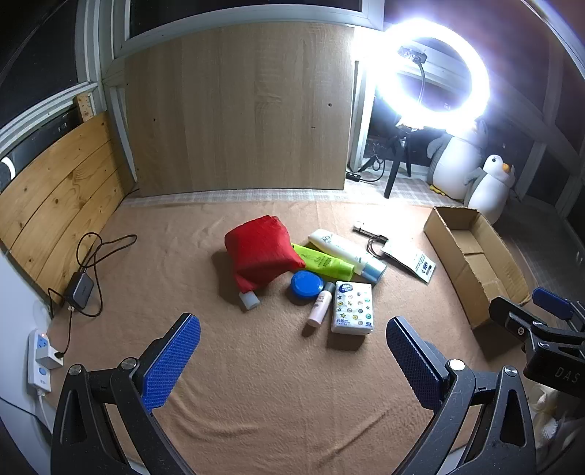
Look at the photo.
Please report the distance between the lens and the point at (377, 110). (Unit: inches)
19.1 in

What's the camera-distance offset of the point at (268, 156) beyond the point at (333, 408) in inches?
10.4 in

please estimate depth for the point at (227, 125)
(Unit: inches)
17.0 in

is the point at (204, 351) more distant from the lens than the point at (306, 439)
Yep

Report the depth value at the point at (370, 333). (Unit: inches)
11.3 in

